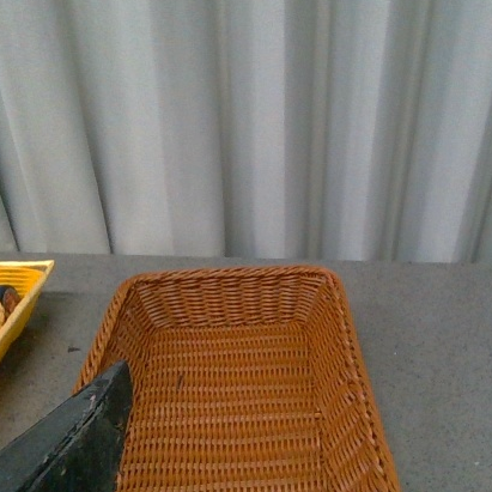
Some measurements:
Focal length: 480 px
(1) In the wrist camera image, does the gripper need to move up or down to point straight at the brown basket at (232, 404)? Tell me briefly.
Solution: In the picture, down.
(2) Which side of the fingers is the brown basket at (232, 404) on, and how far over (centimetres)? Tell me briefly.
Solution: 5.3 cm left, more or less.
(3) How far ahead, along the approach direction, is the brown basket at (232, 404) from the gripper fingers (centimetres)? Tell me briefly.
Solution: The brown basket at (232, 404) is 24.7 cm ahead.
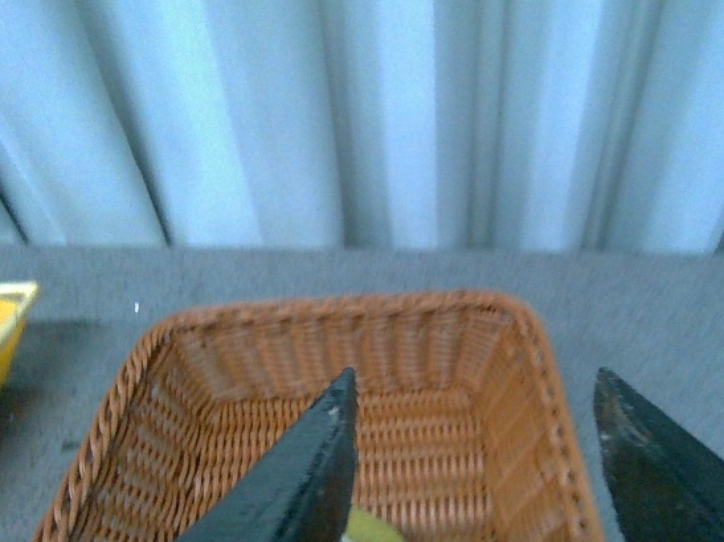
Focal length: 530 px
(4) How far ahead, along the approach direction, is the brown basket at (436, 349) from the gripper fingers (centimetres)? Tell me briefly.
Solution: The brown basket at (436, 349) is 19.4 cm ahead.
